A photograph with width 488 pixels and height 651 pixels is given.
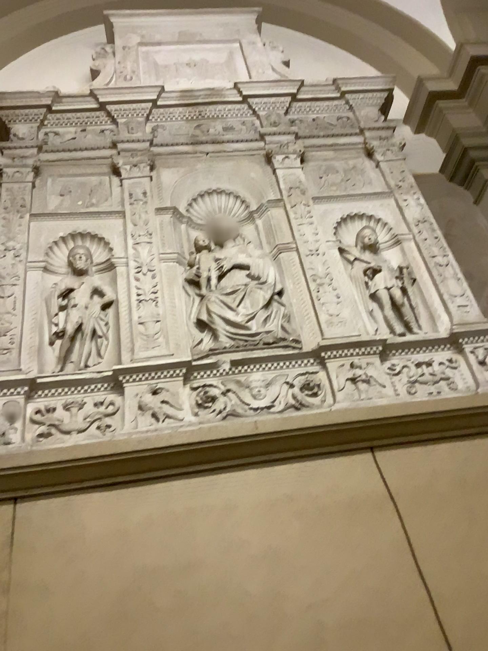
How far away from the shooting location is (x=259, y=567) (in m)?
1.66

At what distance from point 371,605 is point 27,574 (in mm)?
1025

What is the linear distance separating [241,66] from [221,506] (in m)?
2.67

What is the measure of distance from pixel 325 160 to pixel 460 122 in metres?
0.89

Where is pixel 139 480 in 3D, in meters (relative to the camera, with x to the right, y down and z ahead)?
(-0.35, 0.52, 1.79)

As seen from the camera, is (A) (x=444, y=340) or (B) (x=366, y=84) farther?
(B) (x=366, y=84)

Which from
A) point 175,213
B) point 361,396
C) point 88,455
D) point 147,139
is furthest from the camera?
point 147,139

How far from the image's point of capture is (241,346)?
2.18 meters

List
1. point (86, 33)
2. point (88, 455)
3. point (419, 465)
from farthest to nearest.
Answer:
1. point (86, 33)
2. point (419, 465)
3. point (88, 455)

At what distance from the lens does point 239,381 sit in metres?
2.07

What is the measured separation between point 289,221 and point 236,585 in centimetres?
164

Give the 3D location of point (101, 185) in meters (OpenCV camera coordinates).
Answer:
(-0.72, -0.70, 2.74)

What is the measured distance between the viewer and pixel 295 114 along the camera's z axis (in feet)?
10.2

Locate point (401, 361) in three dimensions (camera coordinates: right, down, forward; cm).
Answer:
(63, 15, 219)

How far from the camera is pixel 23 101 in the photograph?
9.69 feet

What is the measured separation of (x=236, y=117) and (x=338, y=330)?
4.96 feet

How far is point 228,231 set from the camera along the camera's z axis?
103 inches

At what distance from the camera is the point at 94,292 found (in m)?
2.35

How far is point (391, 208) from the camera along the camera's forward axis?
9.04 feet

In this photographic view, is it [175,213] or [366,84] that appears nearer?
[175,213]

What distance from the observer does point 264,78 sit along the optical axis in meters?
3.19

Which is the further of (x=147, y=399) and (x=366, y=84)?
(x=366, y=84)

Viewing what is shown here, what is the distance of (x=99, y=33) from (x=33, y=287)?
238cm
